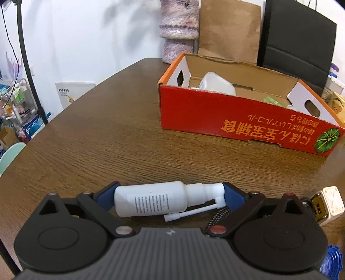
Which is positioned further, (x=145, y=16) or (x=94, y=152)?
(x=145, y=16)

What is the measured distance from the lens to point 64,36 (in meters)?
0.618

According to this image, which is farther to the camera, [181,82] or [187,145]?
[181,82]

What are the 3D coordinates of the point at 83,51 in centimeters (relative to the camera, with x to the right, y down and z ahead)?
(-48.0, -49.9, 67.0)

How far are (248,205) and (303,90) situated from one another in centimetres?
39.7

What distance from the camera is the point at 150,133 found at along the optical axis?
0.755ft

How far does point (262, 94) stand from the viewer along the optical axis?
358 millimetres

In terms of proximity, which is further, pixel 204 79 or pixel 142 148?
pixel 204 79

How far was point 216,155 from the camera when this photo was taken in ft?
0.659

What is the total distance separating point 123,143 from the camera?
0.705 feet

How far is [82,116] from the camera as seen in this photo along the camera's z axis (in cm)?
26.4

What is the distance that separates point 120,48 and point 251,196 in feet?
2.499

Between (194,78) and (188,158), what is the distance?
0.879 ft

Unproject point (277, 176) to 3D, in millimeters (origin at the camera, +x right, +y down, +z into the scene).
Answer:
(137, 43, 175)

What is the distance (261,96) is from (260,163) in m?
0.241

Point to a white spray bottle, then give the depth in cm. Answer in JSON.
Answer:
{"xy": [156, 201], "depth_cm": 11.9}

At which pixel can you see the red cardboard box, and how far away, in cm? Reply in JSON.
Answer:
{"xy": [237, 120], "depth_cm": 19.8}

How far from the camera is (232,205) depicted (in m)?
0.115

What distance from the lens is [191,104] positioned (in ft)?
0.644
